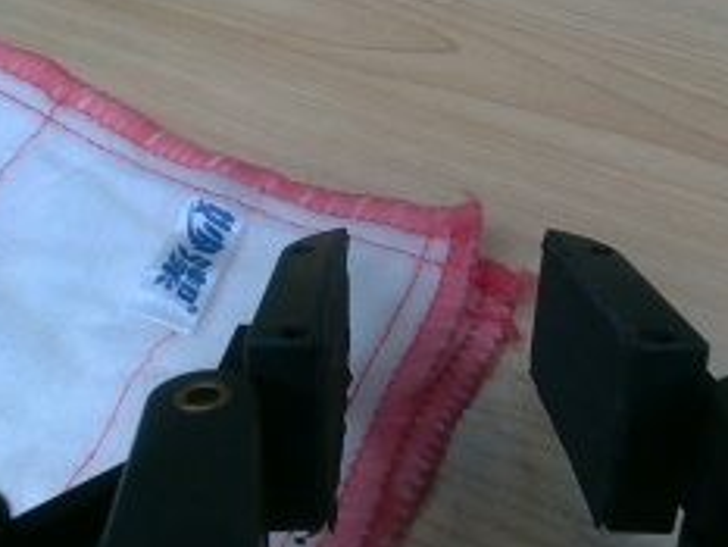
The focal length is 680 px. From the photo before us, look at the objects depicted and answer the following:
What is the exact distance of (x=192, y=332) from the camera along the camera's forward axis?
0.13 m

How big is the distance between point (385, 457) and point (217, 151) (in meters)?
0.08

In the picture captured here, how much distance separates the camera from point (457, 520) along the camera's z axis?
0.11 metres

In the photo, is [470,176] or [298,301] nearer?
[298,301]

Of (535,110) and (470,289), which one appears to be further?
(535,110)

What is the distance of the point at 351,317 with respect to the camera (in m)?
0.13

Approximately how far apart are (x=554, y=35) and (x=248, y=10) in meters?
0.08

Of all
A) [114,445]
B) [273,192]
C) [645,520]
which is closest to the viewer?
[645,520]

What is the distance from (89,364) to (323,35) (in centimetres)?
9.8

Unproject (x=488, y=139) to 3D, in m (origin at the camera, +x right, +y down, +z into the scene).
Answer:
(0.028, -0.030, 0.151)

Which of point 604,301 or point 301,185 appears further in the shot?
point 301,185

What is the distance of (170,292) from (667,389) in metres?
0.09

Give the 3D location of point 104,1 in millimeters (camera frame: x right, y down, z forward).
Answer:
(-70, -74, 184)

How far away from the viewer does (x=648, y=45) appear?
161mm

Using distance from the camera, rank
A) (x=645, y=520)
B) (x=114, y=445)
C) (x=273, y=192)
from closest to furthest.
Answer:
(x=645, y=520), (x=114, y=445), (x=273, y=192)

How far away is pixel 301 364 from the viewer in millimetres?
75

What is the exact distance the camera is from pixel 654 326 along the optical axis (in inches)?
2.93

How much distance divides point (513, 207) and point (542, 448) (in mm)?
50

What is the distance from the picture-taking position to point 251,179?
0.481 feet

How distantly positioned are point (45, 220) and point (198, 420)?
86 millimetres

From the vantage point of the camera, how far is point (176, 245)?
0.13m

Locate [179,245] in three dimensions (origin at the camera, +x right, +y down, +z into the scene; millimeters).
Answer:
(-36, -6, 134)

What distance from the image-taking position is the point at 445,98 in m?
0.16
